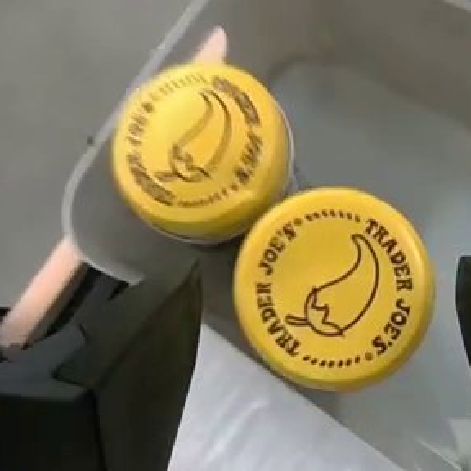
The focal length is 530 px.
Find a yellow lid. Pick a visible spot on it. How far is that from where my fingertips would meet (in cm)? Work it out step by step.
Where the fingertips would meet: pixel (335, 284), depth ≈ 11.0 cm
Yellow lid: pixel (336, 285), depth ≈ 12.3 cm
Forward = object depth - fingertip depth = 12.3 - 11.0 = 1.3 cm
Right of the fingertips ≈ 0.1 cm
Down from the fingertips ≈ 0.3 cm
Straight-line distance = √(forward² + right² + down²) = √(1.3² + 0.1² + 0.3²) = 1.3 cm
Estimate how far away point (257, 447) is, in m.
0.22
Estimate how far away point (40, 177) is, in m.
1.05
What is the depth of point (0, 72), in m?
1.14
